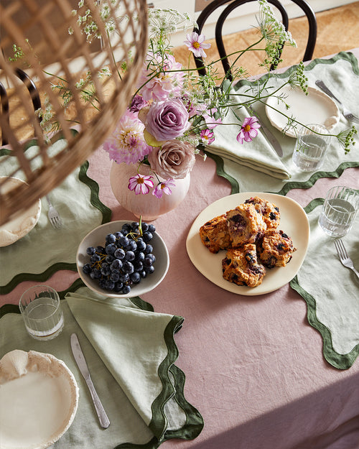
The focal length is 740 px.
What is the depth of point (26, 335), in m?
1.383
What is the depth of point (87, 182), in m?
1.609
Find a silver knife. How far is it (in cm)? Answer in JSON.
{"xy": [88, 381], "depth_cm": 132.9}
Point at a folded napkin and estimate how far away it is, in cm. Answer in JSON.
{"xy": [245, 150], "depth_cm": 166.8}
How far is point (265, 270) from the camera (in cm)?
146.8
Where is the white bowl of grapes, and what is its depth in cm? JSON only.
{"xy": [123, 258], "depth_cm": 137.9}
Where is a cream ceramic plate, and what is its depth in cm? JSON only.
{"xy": [272, 275], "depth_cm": 146.5}
